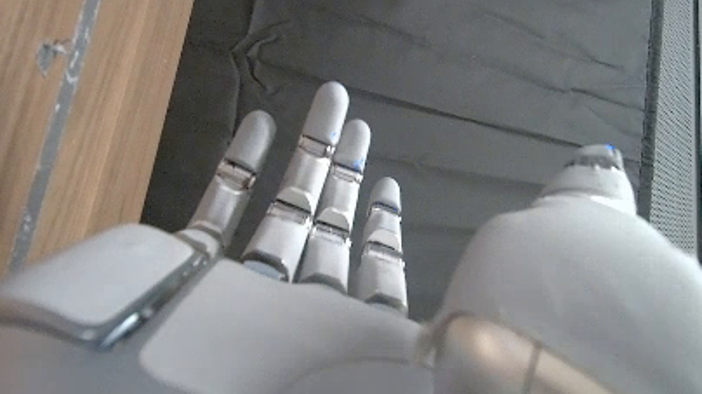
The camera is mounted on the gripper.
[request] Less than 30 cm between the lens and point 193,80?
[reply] no
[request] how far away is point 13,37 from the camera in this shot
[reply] 16.3 cm
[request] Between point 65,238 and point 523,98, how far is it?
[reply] 67.1 cm
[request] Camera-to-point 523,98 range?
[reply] 67.3 cm
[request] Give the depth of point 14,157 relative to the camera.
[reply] 18.1 cm
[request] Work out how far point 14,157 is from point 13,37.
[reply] 5.1 cm
